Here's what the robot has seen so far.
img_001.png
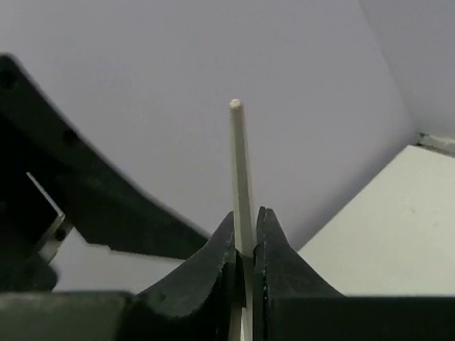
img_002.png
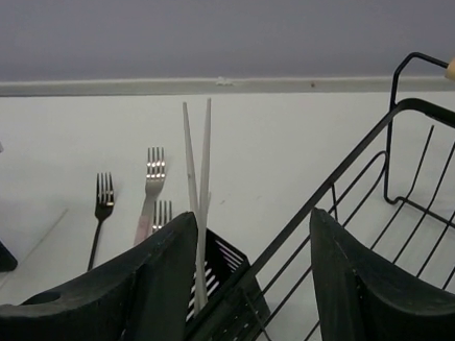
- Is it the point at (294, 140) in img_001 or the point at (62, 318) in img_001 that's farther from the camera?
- The point at (294, 140) in img_001.
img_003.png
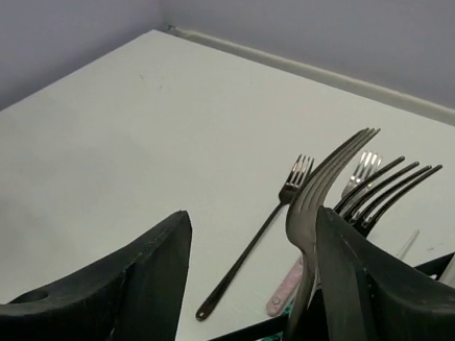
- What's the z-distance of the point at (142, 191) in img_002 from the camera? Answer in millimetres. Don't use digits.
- Five hundred fifty-three millimetres.
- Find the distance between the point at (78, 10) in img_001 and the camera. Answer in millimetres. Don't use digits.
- Five hundred sixty-nine millimetres.
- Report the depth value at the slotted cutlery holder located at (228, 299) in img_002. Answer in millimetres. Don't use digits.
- Two hundred ninety-two millimetres.
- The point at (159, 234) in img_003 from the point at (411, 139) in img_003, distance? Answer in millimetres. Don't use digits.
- Four hundred forty-seven millimetres.
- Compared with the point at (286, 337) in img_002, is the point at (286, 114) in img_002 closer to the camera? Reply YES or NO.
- NO.
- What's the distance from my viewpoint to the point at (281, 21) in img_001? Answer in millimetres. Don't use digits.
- Six hundred seventy-one millimetres.
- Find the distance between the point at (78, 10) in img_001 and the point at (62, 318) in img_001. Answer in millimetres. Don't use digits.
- Six hundred ten millimetres.
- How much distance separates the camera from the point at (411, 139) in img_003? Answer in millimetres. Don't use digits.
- Four hundred eighty-nine millimetres.
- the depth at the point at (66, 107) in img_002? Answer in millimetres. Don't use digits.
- Six hundred seventy-eight millimetres.
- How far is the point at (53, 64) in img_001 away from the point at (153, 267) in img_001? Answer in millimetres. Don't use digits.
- Three hundred fifty-two millimetres.
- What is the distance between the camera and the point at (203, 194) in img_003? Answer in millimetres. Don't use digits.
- Four hundred seventy-eight millimetres.
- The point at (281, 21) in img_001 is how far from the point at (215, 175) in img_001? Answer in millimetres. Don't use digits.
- Two hundred seventy-nine millimetres.
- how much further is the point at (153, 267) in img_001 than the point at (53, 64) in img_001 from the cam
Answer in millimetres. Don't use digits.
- One hundred thirty-three millimetres.
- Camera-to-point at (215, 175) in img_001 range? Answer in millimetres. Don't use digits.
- Seven hundred two millimetres.
